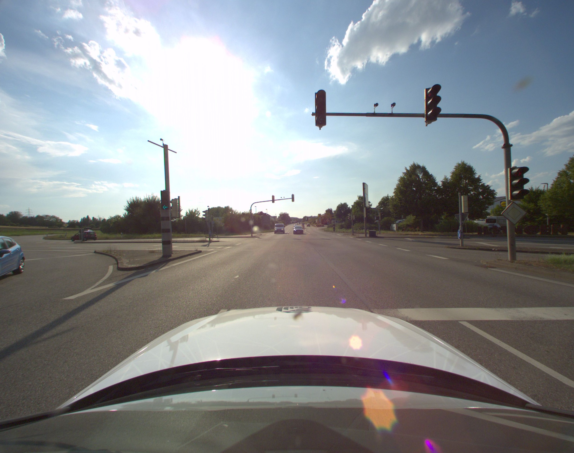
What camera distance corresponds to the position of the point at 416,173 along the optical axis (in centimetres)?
2935

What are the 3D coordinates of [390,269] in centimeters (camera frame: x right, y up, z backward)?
(341, -149, -737)

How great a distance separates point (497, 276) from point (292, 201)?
28.7m

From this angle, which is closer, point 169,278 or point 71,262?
point 169,278

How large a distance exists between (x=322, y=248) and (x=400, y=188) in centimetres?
2106

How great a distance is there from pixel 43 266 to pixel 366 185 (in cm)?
2652

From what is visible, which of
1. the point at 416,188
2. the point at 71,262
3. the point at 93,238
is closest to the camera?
the point at 71,262

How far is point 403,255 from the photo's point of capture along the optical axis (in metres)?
10.7

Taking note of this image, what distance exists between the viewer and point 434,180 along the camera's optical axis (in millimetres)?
28752

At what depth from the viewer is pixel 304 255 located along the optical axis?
11.4 m

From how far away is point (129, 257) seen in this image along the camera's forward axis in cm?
1106

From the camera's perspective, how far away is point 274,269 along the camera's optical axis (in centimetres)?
777

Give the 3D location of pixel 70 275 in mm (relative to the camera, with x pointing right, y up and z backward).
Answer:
(-7558, -1712, -7353)

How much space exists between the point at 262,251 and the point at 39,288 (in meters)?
9.22

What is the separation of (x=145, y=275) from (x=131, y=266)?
1872 millimetres

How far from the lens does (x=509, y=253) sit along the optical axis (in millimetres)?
11781

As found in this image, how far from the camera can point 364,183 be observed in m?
25.0

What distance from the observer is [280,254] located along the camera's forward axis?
11698 millimetres

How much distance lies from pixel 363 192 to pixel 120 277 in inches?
929

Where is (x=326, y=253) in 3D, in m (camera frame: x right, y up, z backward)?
(1.92, -1.55, -11.77)

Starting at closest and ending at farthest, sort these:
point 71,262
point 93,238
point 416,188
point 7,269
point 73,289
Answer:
point 73,289
point 7,269
point 71,262
point 416,188
point 93,238

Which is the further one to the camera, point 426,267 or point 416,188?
point 416,188

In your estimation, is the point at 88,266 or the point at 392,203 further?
the point at 392,203
